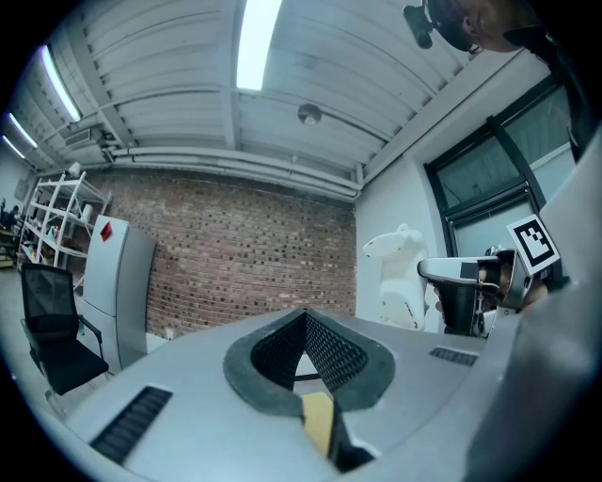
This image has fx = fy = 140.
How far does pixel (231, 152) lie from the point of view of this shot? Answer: 1.3m or so.
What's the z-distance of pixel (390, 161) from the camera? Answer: 1.4m.
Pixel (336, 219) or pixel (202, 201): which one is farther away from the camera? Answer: That would be pixel (336, 219).
